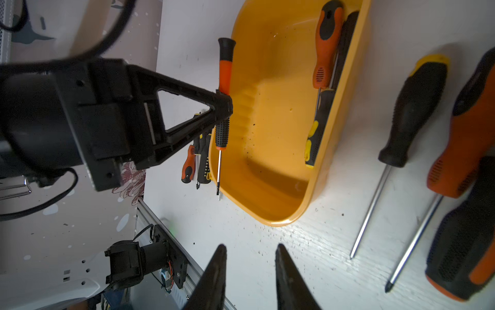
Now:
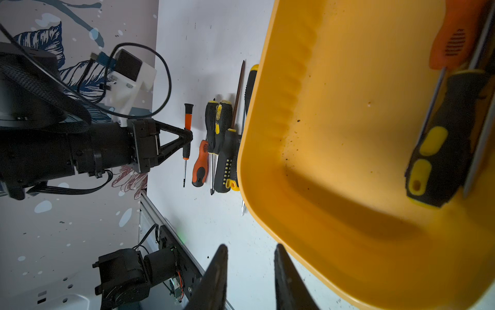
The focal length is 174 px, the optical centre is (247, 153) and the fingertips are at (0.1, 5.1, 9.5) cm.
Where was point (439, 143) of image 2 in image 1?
[315, 129]
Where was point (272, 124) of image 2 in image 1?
[236, 127]
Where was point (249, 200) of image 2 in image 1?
[222, 183]
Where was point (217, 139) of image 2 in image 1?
[201, 142]
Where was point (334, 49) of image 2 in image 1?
[273, 77]
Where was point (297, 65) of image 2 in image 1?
[251, 87]
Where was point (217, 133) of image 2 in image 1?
[200, 138]
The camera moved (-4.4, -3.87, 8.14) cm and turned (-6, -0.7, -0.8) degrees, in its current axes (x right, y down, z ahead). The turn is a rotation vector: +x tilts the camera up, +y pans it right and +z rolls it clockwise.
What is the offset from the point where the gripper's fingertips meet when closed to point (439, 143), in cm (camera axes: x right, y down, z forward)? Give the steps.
Same point in image 1: (315, 129)
Lens distortion: small
With the camera's turn undone = (315, 129) rotated by (6, 0.7, 0.8) degrees = (319, 111)
Shift in x = 319 - 439 = -120 px
Pixels from centre = 319 - 247 = 72 px
Depth = (focal length * move right - pixels from centre * move ahead) / shift = (174 * (-4.4) - 72 * 8.14) / (-120) = (-765.6 - 586.08) / (-120) = -1351.68 / (-120) = 11.3 cm
Right of the camera = (x - centre x) * depth / focal length = (439 - 247) * 11.3 / 174 = 12.5 cm
Down from the camera = (y - centre y) * depth / focal length = (143 - 153) * 11.3 / 174 = -0.6 cm
From the fingertips = (right, down, depth) - fingertips = (12.5, -0.6, 11.3) - (0.1, 5.1, 9.5) = (12.4, -5.7, 1.8) cm
If I closed now, would that point be between the fingertips? no
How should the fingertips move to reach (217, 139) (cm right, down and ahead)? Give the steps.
Same point in image 1: (201, 142)
Lens distortion: small
With the camera's turn undone = (201, 142) rotated by (6, 0.7, 0.8) degrees = (203, 123)
Shift in y = 123 - 139 = -16 px
Pixels from centre = 123 - 153 = -30 px
Depth = (focal length * move down - pixels from centre * move ahead) / shift = (174 * (-3.87) - (-30) * 8.14) / (-16) = (-673.38 - (-244.2)) / (-16) = -429.18 / (-16) = 26.8 cm
Right of the camera = (x - centre x) * depth / focal length = (217 - 247) * 26.8 / 174 = -4.6 cm
Down from the camera = (y - centre y) * depth / focal length = (139 - 153) * 26.8 / 174 = -2.2 cm
From the fingertips = (right, down, depth) - fingertips = (-4.6, -2.2, 26.8) - (0.1, 5.1, 9.5) = (-4.7, -7.3, 17.3) cm
If I closed now, would that point be between the fingertips? no
